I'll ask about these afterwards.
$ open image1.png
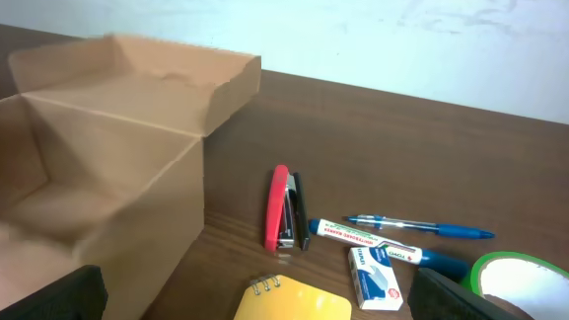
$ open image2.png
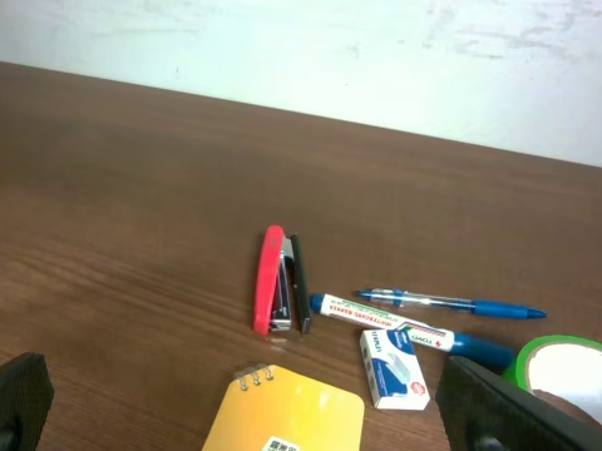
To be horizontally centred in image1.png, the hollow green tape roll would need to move left.
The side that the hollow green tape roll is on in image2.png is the right.
